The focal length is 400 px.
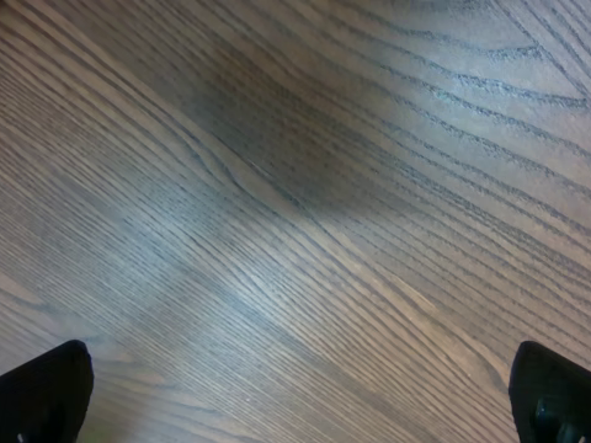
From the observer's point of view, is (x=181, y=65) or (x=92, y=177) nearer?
(x=181, y=65)

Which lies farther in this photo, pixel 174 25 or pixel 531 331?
pixel 531 331

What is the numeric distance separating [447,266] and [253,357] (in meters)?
0.132

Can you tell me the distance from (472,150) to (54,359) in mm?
180

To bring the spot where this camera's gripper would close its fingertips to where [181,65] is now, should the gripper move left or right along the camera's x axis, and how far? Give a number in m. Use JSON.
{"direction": "left", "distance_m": 0.051}

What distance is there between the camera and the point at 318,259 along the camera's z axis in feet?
0.722

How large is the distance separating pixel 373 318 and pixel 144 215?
142 mm

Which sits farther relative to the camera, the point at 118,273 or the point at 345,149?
the point at 118,273

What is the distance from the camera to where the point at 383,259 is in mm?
216

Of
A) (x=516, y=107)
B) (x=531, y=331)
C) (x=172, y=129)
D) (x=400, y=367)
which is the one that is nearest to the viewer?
(x=516, y=107)

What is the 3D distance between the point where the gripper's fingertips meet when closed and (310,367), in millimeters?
169

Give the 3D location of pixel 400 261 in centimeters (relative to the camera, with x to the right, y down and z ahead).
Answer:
(5.7, 2.2, 21.5)

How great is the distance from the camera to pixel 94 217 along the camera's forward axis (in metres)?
0.224

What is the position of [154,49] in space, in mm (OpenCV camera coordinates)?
(-65, -79, 183)

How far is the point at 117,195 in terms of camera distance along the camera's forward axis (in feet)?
0.711

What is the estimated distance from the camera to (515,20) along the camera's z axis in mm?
163

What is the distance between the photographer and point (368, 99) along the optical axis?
7.19 inches

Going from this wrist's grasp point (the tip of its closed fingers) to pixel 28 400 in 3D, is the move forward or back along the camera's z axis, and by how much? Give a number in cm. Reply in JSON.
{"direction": "back", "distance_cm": 2.0}

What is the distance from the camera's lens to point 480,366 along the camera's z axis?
0.239 meters

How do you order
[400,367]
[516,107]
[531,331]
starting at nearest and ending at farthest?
1. [516,107]
2. [531,331]
3. [400,367]

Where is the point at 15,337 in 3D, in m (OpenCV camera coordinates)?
(-0.193, 0.080, 0.272)

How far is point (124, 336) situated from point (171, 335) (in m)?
0.033

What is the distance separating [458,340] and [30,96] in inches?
10.48

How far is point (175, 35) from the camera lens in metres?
0.180

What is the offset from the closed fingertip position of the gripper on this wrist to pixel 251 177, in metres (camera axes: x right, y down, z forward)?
(-0.021, -0.056, 0.109)

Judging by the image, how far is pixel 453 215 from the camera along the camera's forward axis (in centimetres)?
20.2

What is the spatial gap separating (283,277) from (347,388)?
0.091 m
